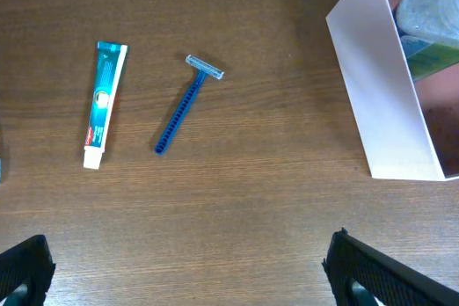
- Would a sideways shift to the camera's left take the gripper away from or toward the toothpaste tube?
- toward
- With pixel x increasing to the right, is the image centre's x minus the toothpaste tube's x-coordinate negative or positive?
- positive
